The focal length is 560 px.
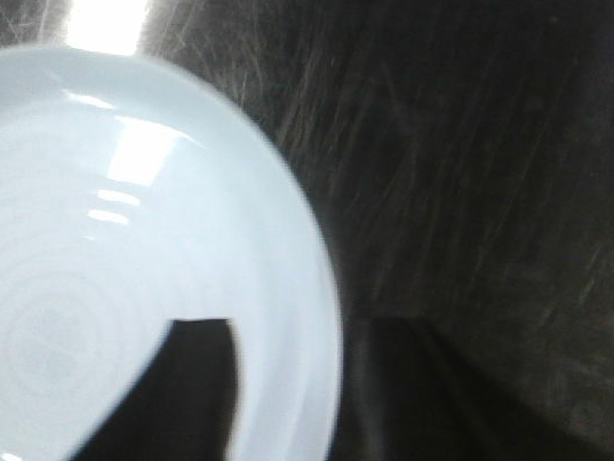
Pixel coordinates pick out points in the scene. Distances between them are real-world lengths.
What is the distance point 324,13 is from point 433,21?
0.132ft

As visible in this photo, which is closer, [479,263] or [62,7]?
[479,263]

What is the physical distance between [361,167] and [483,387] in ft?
0.41

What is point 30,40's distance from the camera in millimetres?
218

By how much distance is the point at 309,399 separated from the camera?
0.631 ft

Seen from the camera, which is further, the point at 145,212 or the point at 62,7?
the point at 62,7

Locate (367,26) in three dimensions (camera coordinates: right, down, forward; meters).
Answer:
(0.022, -0.075, 0.207)

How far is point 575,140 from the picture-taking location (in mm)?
195

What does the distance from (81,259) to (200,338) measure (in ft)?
0.39

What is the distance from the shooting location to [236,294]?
0.642 feet

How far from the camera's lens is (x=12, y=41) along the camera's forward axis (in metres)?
0.22

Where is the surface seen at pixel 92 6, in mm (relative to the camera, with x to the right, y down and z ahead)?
(-84, -88, 218)

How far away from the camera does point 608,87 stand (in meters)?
0.20

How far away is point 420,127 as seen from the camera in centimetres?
20.0

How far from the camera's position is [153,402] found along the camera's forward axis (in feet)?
0.27

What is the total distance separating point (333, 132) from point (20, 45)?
129 millimetres

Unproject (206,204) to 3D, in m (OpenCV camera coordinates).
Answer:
(-0.036, -0.009, 0.199)

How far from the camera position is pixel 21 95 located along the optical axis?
20.7cm

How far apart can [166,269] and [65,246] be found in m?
0.04

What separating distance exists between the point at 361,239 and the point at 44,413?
4.78 inches
